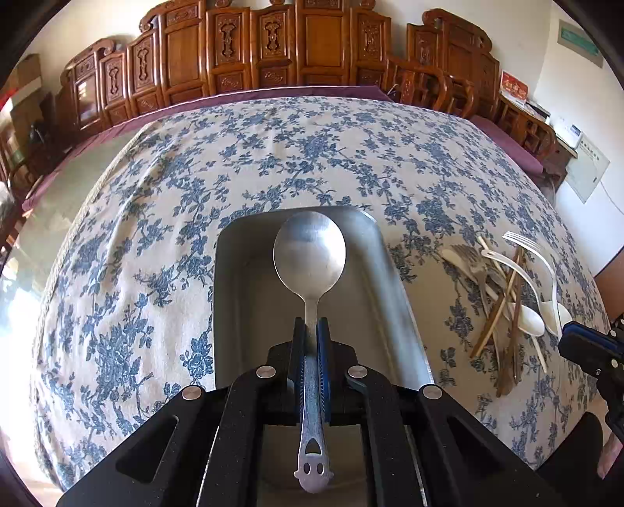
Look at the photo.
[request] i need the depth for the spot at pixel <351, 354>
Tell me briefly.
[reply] Approximately 9.2 centimetres.
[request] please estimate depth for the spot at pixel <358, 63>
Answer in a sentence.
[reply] I'd estimate 87.3 centimetres.
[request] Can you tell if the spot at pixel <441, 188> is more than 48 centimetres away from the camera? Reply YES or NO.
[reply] NO
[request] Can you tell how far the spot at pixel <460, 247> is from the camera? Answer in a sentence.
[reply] It's roughly 24.0 centimetres from the lens.
